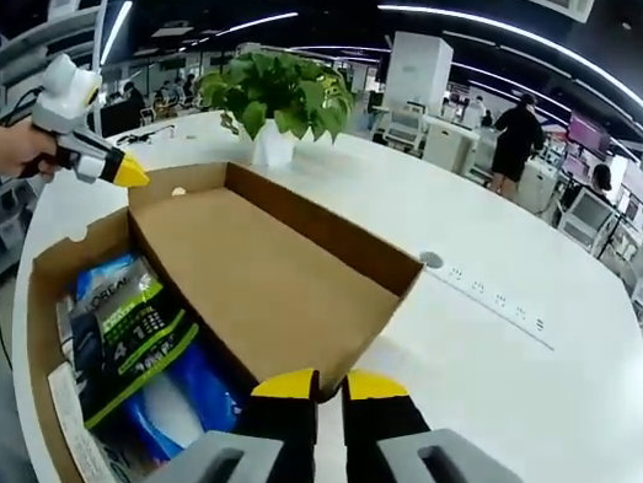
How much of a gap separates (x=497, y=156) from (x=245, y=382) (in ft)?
9.326

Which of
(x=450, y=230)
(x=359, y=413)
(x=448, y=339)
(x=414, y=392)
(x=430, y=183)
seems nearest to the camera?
(x=359, y=413)

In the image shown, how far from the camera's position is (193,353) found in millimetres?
151

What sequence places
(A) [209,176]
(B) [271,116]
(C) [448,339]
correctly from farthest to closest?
(B) [271,116] → (A) [209,176] → (C) [448,339]

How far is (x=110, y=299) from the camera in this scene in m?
0.182

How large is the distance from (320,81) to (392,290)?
0.494 meters

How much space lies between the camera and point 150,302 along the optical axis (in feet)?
0.567

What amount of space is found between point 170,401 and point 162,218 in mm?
196

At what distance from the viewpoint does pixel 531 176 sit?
1970 millimetres

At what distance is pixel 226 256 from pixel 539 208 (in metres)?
3.010

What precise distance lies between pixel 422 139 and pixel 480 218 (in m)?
2.649

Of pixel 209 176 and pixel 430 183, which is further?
pixel 430 183

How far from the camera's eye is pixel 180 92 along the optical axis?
15.979ft

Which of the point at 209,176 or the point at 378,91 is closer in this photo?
the point at 209,176

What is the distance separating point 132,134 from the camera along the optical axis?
0.969 metres

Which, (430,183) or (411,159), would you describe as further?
(411,159)

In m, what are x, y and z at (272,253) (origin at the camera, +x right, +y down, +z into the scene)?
(-0.045, 0.011, 0.236)

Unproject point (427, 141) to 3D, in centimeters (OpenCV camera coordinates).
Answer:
(121.6, -117.8, 268.4)

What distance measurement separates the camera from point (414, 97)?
4496mm

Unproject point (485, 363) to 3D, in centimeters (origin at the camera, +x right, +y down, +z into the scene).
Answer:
(18.5, 13.5, 22.6)

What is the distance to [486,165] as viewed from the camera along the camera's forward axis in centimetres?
240.2

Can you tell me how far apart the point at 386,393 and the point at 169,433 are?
0.152 meters

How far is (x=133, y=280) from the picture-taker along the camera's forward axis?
0.202 m
